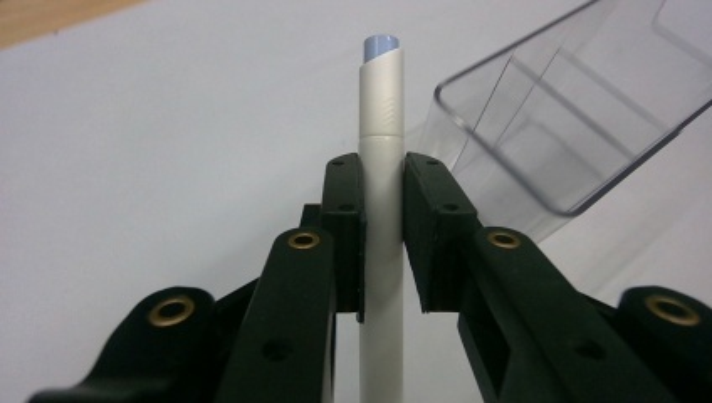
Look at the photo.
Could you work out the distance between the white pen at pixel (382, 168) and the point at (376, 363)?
Approximately 51mm.

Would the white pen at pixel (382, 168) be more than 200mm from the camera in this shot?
No.

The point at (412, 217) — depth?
Approximately 93mm.

